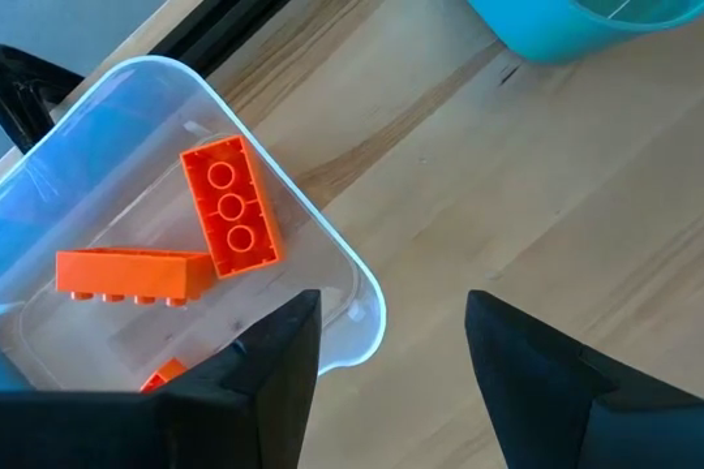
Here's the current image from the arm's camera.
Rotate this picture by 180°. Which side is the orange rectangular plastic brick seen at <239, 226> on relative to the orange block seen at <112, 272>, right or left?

left

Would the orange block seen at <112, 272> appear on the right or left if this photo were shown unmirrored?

left

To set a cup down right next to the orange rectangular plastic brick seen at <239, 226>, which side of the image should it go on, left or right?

left

